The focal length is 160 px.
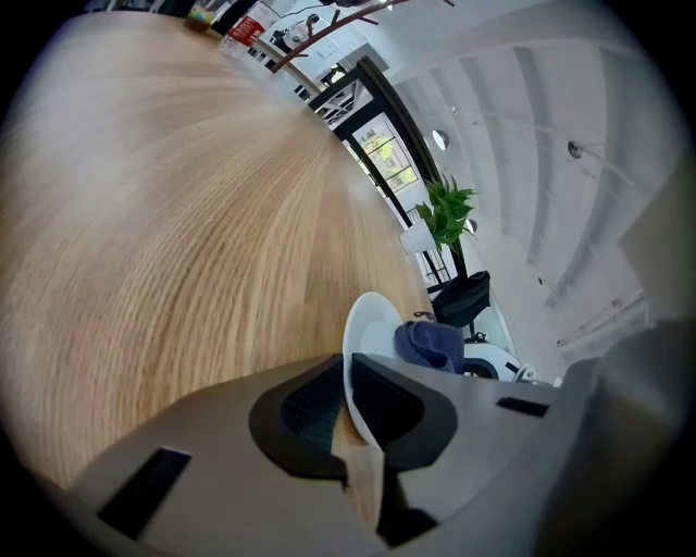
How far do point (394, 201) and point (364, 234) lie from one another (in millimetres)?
625

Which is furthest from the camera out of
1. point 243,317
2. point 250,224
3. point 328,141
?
point 328,141

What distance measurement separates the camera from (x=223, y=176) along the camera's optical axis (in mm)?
82

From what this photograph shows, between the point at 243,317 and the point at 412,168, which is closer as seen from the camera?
the point at 243,317

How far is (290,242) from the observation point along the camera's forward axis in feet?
0.382

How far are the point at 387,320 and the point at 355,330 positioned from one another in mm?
52

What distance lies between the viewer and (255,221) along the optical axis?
95 millimetres

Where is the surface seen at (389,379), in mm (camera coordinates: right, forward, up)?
(22, 72, -51)

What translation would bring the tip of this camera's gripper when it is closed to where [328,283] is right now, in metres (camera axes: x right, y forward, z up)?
(-0.022, 0.026, 0.047)

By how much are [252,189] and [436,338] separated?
0.681 feet

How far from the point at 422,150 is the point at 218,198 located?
75.5 cm

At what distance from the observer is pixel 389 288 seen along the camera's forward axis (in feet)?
0.832

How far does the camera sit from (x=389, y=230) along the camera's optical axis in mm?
428

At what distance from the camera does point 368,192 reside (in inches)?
16.02

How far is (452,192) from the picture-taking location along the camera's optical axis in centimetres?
40.4

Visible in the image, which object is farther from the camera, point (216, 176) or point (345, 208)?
point (345, 208)

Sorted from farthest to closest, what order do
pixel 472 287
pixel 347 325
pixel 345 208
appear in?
pixel 472 287
pixel 345 208
pixel 347 325

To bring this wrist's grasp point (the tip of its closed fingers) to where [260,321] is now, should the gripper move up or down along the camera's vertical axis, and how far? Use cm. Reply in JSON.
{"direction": "up", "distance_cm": 3.0}

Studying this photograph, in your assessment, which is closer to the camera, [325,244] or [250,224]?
[250,224]

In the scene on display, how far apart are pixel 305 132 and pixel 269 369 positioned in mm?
336

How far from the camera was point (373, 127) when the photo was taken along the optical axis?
444.1 centimetres

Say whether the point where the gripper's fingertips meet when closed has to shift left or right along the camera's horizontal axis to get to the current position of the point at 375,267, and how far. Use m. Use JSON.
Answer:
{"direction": "right", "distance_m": 0.035}

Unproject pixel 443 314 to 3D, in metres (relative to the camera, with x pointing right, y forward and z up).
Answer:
(0.699, 1.070, -0.283)

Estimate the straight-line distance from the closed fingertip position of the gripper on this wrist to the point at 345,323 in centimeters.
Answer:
3.2

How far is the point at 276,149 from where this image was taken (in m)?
0.141

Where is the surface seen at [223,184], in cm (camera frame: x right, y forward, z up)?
(-7.7, 8.1, 5.8)

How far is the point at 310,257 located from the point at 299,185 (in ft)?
0.275
